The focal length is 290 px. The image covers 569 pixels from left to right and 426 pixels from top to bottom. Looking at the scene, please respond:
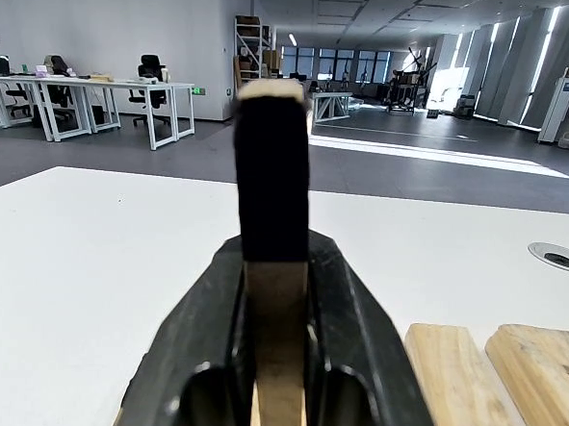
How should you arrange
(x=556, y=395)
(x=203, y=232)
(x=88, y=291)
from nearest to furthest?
(x=556, y=395)
(x=88, y=291)
(x=203, y=232)

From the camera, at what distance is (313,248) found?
77 millimetres

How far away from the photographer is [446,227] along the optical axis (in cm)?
33.9

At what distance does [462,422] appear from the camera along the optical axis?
127mm

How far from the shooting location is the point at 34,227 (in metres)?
0.293

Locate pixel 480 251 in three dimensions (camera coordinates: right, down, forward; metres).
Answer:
(0.200, 0.039, 0.296)

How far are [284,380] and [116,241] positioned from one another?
0.261m

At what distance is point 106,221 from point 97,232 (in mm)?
22

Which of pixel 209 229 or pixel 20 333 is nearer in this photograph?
pixel 20 333

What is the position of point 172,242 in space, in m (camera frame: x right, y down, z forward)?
(-0.108, 0.029, 0.281)

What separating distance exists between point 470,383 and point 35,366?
23.5 centimetres

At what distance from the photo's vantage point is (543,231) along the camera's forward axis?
1.129 ft

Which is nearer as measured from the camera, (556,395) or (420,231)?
(556,395)

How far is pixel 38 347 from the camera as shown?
0.563 feet

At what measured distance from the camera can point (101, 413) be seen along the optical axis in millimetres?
138

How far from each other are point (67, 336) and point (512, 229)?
1.449 ft

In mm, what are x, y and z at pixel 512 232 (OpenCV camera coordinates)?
(265, 23, 337)

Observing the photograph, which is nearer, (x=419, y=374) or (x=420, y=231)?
(x=419, y=374)

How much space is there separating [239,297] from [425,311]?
19.0cm

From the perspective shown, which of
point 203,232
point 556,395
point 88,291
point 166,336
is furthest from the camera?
point 203,232

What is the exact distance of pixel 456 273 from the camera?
10.24 inches

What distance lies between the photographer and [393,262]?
0.270m

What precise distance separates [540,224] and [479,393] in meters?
0.321
